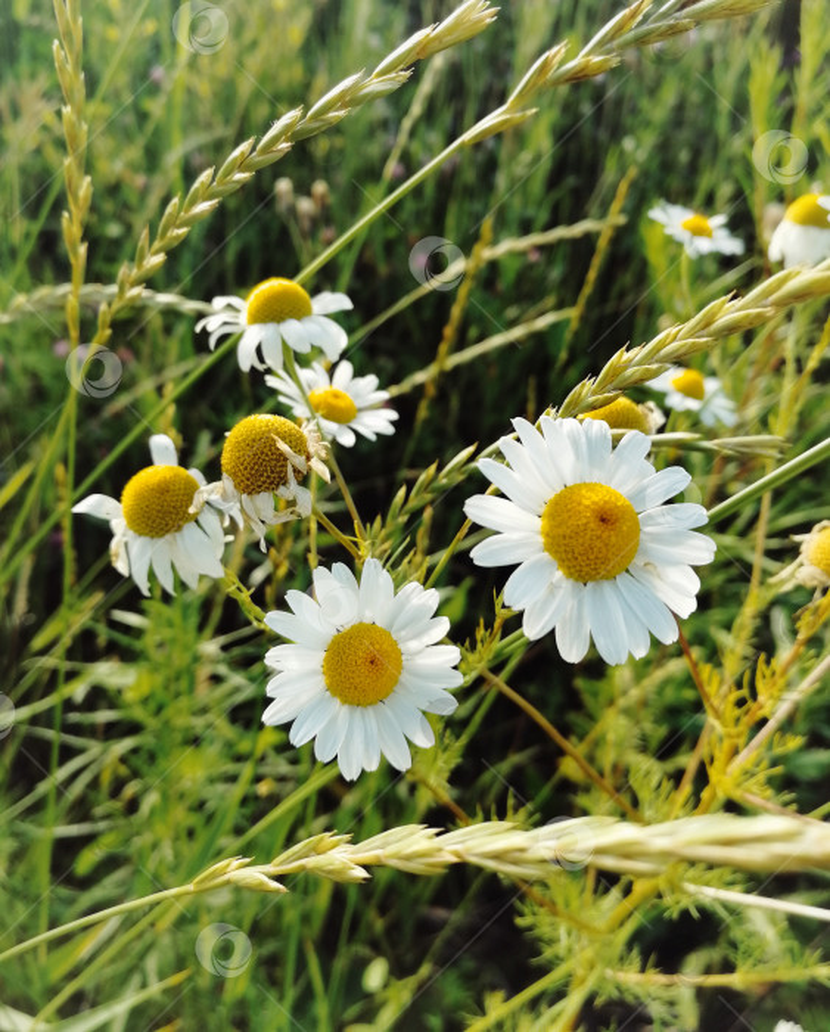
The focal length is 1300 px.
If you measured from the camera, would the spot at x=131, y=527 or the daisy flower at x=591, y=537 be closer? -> daisy flower at x=591, y=537
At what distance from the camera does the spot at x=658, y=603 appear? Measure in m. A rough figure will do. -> 0.20
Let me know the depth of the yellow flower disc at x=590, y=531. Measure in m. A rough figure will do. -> 0.20
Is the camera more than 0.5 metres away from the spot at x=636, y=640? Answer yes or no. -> no
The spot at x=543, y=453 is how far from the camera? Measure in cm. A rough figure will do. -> 20
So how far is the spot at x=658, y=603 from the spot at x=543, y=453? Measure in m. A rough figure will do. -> 0.03
